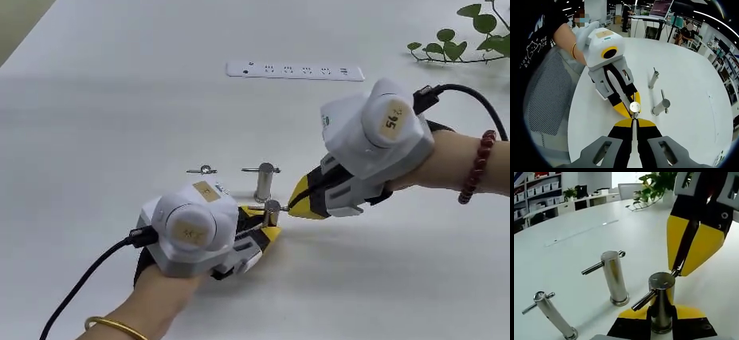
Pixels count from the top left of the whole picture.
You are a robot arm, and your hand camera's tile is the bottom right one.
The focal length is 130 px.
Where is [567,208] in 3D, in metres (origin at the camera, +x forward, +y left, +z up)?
(2.567, 1.356, 0.995)

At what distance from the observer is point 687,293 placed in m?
0.155

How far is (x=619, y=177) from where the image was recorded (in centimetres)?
376.5

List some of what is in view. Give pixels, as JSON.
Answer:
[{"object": "cotter pin", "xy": [641, 301]}]

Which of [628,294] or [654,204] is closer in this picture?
[628,294]

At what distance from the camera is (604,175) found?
14.141ft

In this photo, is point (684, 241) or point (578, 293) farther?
point (578, 293)

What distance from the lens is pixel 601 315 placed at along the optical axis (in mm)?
146

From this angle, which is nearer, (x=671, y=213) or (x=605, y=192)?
(x=671, y=213)

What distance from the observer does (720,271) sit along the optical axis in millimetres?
178

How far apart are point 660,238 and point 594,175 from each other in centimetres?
590.2

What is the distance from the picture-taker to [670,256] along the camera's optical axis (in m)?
0.106

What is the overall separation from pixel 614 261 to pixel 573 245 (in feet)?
0.830

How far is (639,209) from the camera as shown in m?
0.685

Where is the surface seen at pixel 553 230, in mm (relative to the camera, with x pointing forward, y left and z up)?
(513, 337, 103)

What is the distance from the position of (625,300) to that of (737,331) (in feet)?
0.457

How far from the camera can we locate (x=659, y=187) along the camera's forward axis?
0.649 m

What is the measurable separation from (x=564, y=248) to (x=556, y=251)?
0.025m
